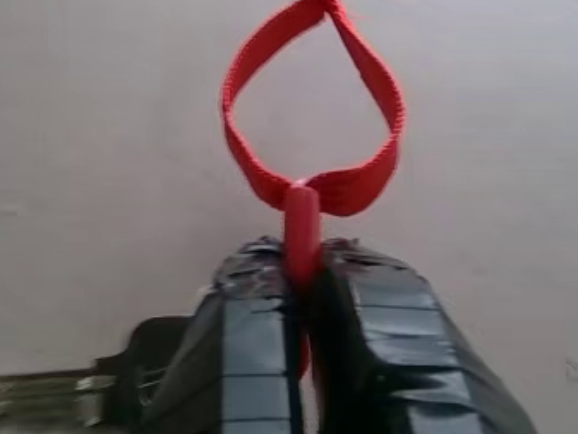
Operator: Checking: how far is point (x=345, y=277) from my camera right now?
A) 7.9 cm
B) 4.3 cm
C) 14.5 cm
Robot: A
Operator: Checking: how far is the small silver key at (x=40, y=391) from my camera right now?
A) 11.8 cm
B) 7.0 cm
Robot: A
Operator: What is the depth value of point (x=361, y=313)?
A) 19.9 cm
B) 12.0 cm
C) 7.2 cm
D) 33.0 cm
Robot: C
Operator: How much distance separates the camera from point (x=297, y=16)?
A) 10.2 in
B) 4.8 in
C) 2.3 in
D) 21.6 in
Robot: B
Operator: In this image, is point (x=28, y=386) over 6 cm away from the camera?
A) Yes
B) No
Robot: A
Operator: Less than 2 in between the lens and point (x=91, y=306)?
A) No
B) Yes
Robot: A
